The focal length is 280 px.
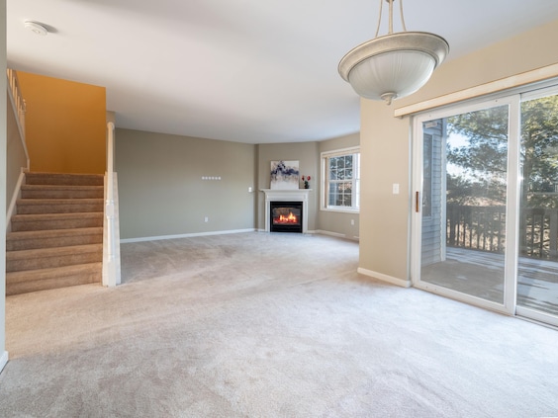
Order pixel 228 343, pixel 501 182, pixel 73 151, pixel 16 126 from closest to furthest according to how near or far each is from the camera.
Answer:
pixel 228 343 < pixel 501 182 < pixel 16 126 < pixel 73 151

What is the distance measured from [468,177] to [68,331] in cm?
378

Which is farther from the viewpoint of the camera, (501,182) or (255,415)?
(501,182)

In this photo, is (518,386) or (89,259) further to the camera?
(89,259)

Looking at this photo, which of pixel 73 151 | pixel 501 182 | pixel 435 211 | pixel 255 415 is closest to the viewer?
pixel 255 415

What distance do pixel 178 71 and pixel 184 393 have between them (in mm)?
3077

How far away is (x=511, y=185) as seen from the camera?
2.46 metres

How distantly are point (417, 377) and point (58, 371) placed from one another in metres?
2.12

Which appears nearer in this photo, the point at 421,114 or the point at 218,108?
the point at 421,114

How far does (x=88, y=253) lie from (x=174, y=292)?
4.45 ft

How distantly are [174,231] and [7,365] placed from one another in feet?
15.9

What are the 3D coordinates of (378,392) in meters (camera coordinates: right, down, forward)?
(0.54, 1.00, 1.51)

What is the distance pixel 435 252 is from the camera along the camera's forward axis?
3069 millimetres

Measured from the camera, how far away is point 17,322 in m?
2.25

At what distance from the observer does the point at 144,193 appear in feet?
19.9

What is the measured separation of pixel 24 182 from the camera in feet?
13.2

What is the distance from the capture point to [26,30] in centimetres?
234

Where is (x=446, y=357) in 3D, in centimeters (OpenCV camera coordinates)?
(111, 98, 184)

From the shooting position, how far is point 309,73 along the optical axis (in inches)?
125

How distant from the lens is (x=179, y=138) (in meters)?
6.50

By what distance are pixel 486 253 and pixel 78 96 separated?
700 centimetres

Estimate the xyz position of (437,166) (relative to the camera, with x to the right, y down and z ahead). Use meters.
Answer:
(1.72, -0.46, 3.02)

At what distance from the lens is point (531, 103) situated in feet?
7.87
